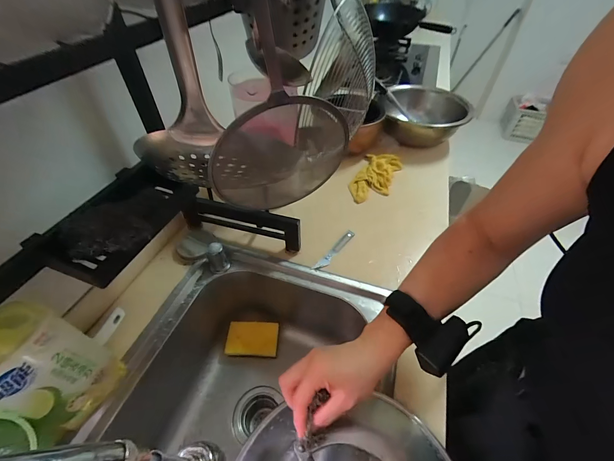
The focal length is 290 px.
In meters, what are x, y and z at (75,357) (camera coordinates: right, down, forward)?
(-0.287, 0.158, 0.353)

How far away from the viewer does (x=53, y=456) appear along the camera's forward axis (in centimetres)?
16.2

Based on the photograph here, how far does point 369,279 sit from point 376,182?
30.1 cm

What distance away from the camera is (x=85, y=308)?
19.40 inches

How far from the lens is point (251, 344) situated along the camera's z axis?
62.8 cm

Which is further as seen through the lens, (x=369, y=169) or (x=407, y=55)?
(x=407, y=55)

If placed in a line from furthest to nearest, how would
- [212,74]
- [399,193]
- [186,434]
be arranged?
[399,193] > [186,434] > [212,74]

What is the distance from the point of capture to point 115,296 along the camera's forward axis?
52.1 centimetres

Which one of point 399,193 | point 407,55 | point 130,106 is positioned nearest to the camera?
point 130,106

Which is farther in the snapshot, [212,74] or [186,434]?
[186,434]

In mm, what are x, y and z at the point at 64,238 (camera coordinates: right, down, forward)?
(-302, 10, 355)

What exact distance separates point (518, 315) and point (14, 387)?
0.65 m

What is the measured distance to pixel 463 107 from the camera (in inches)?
35.97

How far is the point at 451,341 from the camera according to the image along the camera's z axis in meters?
0.33

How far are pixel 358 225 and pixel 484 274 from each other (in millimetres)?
337

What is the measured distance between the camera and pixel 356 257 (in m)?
0.60

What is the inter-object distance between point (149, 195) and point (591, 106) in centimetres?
49.4

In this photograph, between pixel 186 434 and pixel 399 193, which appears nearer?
pixel 186 434

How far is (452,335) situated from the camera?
33.7cm

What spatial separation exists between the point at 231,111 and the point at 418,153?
1.930 ft

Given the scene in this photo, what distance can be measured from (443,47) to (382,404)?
1.83 m

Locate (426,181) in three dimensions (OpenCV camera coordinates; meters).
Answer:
(0.334, -0.138, 0.799)

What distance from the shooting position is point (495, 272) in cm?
35.4
